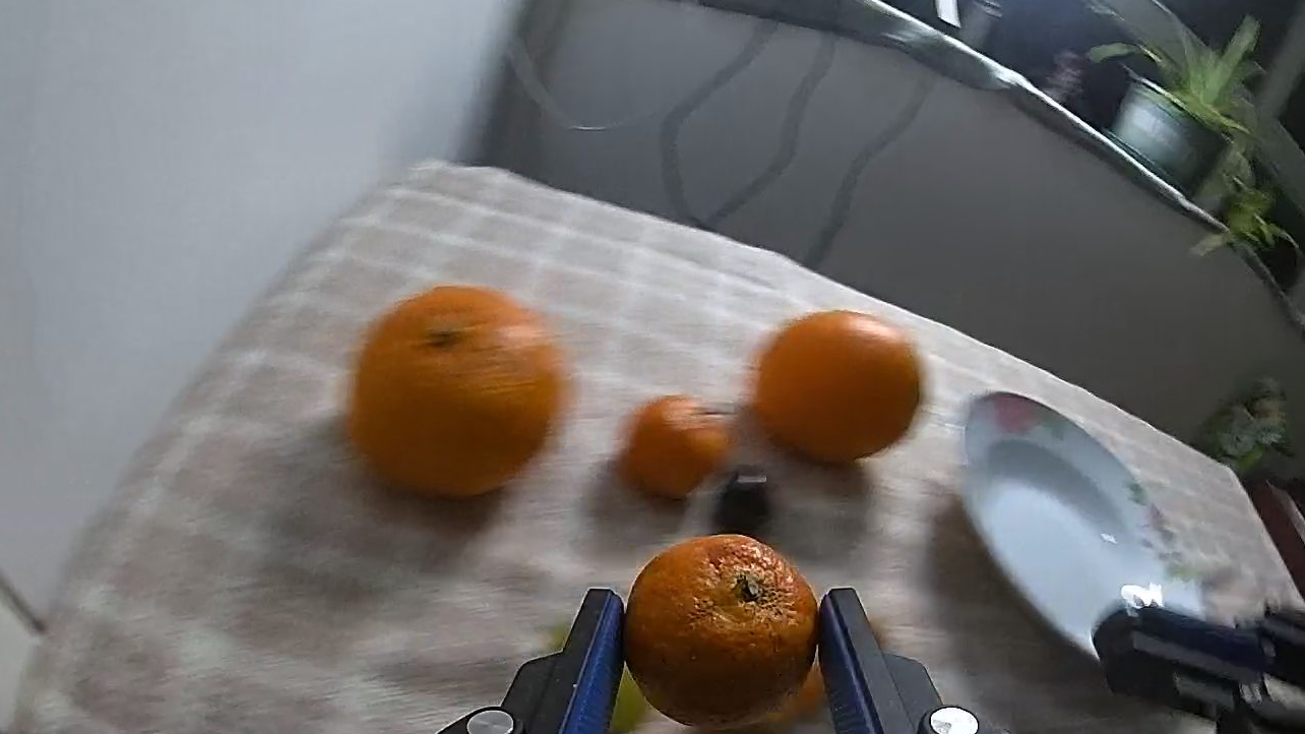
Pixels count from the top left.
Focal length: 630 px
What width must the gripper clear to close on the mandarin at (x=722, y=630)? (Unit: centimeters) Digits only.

3.6

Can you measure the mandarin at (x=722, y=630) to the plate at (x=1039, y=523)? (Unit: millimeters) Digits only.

253

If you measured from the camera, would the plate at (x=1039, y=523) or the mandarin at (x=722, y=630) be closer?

mandarin

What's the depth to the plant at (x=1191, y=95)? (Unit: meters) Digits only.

0.551

